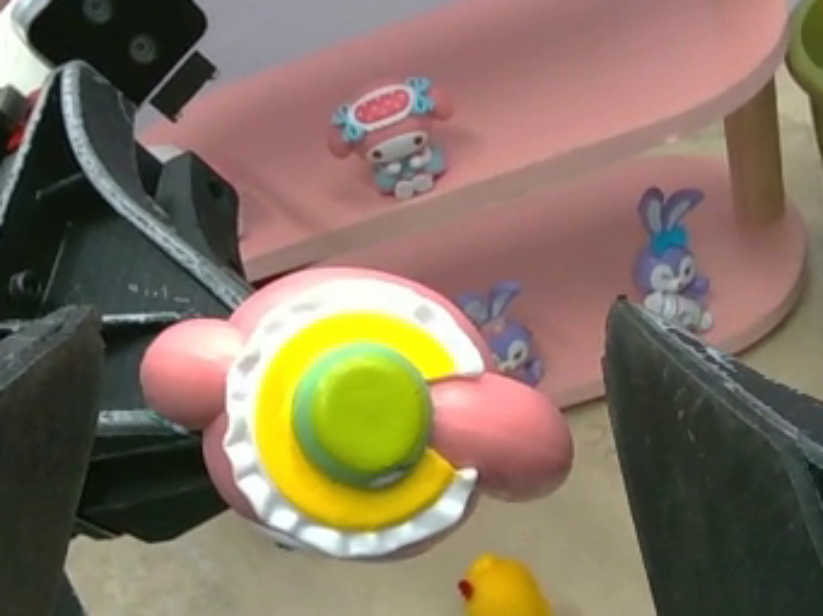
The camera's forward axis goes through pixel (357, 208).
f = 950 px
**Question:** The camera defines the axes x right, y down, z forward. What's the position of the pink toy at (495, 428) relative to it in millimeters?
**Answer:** 17, 26, 114

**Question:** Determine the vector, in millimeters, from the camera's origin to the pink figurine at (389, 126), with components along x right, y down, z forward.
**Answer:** 14, -36, 424

